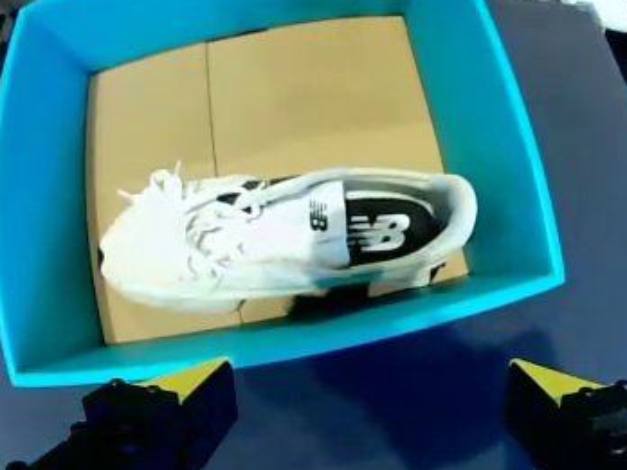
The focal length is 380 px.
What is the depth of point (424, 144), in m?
0.355
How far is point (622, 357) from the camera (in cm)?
37.1
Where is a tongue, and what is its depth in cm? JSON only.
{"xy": [299, 227], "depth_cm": 22.7}
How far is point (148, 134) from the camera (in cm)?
31.3
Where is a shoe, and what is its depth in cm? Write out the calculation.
Pixel: (208, 245)
Opposite edges: (286, 179), (288, 296)
Apparent size = √((288 - 286)² + (296 - 179)²) = 117 px
Physical size ≈ 7.7 cm
Depth = focal length · physical size / apparent size = 380 · 7.7 / 117 = 25.0 cm
